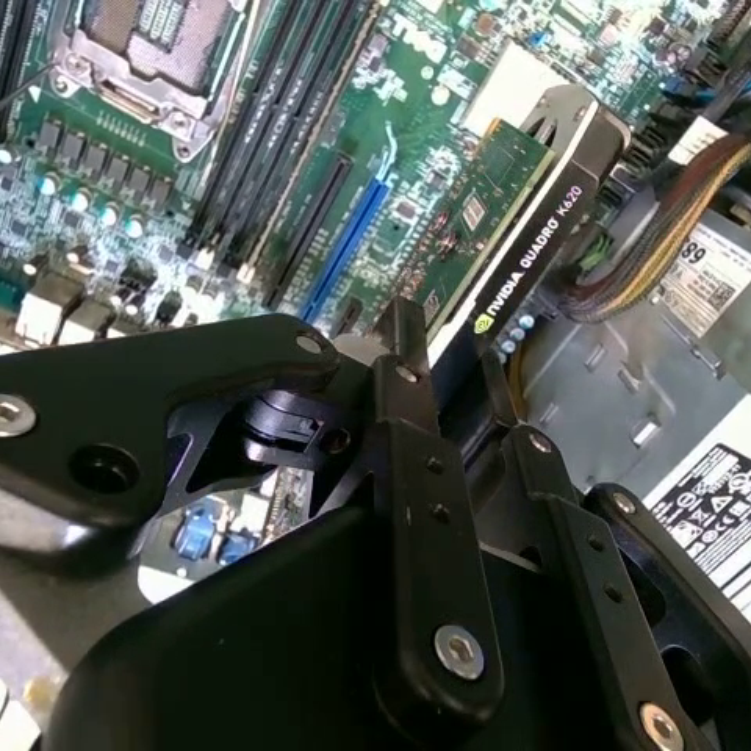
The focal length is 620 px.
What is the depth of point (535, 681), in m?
0.07
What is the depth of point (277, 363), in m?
0.10
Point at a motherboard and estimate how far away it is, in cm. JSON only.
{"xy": [136, 165], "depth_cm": 29.3}
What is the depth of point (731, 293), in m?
0.24
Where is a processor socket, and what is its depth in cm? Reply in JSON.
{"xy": [165, 61], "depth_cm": 27.0}
